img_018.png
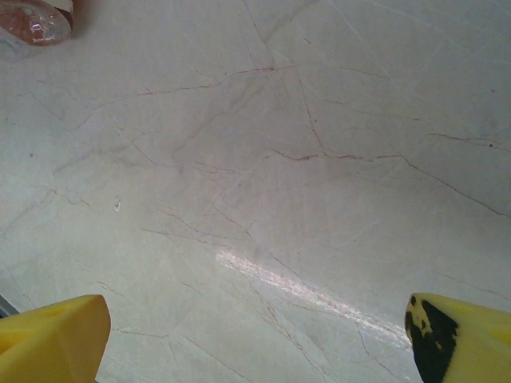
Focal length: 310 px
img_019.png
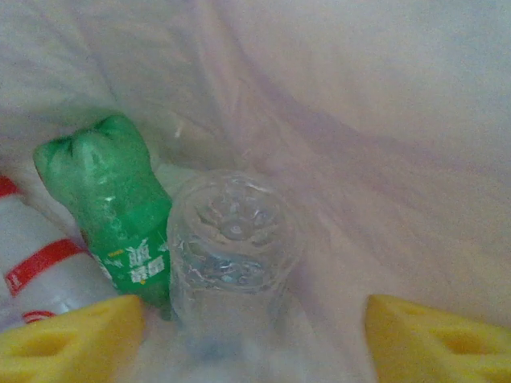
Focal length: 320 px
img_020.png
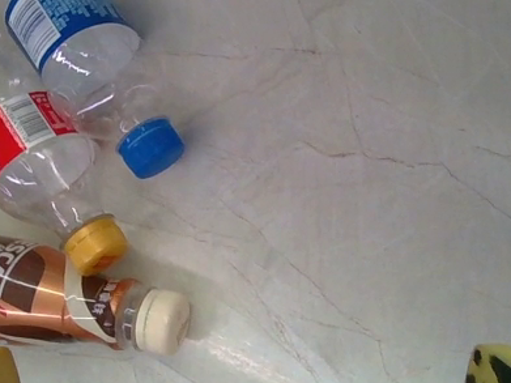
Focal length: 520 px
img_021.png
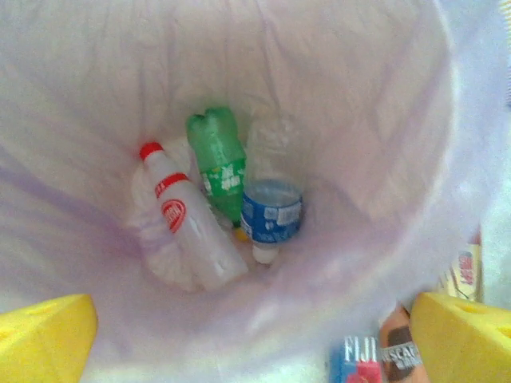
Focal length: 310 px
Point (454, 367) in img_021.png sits 0.075m from the camera.
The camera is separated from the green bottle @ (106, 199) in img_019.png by 0.178m.
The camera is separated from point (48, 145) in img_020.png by 0.253m.
